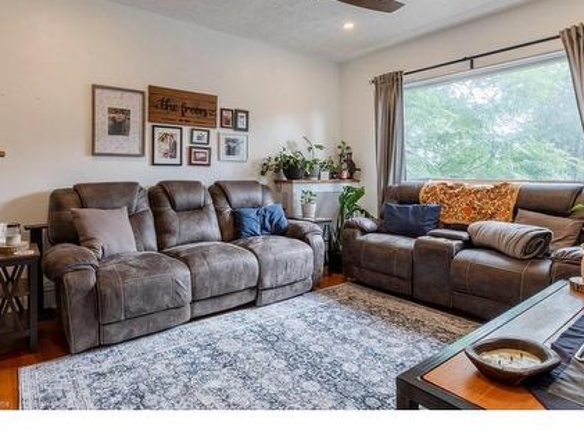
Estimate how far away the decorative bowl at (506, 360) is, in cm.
115.3
